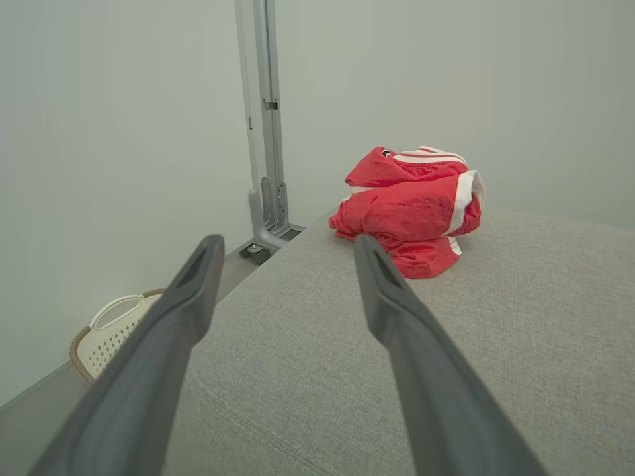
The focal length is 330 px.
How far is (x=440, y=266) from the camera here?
34.0 centimetres

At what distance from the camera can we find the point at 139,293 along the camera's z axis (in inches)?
24.62

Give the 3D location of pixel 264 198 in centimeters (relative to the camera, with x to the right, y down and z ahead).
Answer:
(-15.5, -11.6, 94.1)

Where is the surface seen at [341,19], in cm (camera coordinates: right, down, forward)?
(5.7, -50.4, 73.1)

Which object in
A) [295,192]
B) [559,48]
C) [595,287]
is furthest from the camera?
[295,192]

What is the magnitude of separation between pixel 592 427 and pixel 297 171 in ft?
2.693

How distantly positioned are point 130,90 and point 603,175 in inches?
34.59

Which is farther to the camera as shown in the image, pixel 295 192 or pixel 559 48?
pixel 295 192

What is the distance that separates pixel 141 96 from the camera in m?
0.529

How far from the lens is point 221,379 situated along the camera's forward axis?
23.3 centimetres

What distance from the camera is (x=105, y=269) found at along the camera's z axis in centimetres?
54.9

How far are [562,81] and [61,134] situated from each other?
866 millimetres

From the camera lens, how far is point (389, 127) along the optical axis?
0.783m

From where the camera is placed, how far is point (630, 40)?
56.5 cm

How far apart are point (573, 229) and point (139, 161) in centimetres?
67.1

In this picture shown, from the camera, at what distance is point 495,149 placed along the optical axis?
2.335 ft
